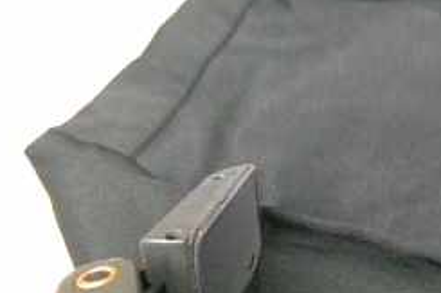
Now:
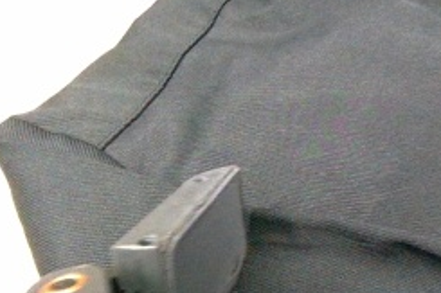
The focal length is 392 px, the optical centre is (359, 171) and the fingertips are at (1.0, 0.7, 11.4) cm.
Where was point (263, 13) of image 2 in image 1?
[285, 20]
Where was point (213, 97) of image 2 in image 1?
[236, 105]
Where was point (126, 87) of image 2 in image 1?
[153, 95]
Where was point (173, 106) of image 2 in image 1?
[198, 114]
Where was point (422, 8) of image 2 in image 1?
out of view
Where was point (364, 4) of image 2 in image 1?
[385, 14]
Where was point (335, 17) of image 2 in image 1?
[356, 26]
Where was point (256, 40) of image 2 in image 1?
[278, 48]
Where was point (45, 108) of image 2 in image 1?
[79, 119]
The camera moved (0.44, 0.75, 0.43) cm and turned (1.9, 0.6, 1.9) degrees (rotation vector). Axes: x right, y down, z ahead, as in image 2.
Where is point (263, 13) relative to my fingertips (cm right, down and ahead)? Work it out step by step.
In image 1: (285, 20)
Lens distortion: small
Corrected for the turn = (285, 20) rotated by (-1.9, -0.6, -1.9) degrees = (277, 37)
Shift in y = 37 − 13 = 24 px
Pixels from centre = 37 − 171 = -134 px
Depth = (focal length × move down − pixels from centre × move ahead) ÷ shift = (392 × 0.75 − (-134) × 0.43) ÷ 24 = (294 − (-57.62)) ÷ 24 = 351.62 ÷ 24 = 14.7 cm
Right of the camera = (x − centre x) × depth ÷ focal length = (263 − 359) × 14.7 ÷ 392 = -3.6 cm
Down from the camera = (y − centre y) × depth ÷ focal length = (13 − 171) × 14.7 ÷ 392 = -5.9 cm
Offset = (right, down, depth) − fingertips = (-3.6, -5.9, 14.7) − (1.0, 0.7, 11.4) = (-4.6, -6.6, 3.3) cm
Would closing now pinch that exact spot? no
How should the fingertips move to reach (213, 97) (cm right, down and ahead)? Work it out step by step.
In image 1: (236, 105)
Lens distortion: small
Corrected for the turn = (236, 105) rotated by (-1.9, -0.6, -1.9) degrees = (230, 122)
Shift in y = 122 − 97 = 25 px
Pixels from centre = 122 − 171 = -49 px
Depth = (focal length × move down − pixels from centre × move ahead) ÷ shift = (392 × 0.75 − (-49) × 0.43) ÷ 25 = (294 − (-21.07)) ÷ 25 = 315.07 ÷ 25 = 12.6 cm
Right of the camera = (x − centre x) × depth ÷ focal length = (213 − 359) × 12.6 ÷ 392 = -4.7 cm
Down from the camera = (y − centre y) × depth ÷ focal length = (97 − 171) × 12.6 ÷ 392 = -2.4 cm
Offset = (right, down, depth) − fingertips = (-4.7, -2.4, 12.6) − (1.0, 0.7, 11.4) = (-5.7, -3.1, 1.2) cm
Would closing now pinch that exact spot? no
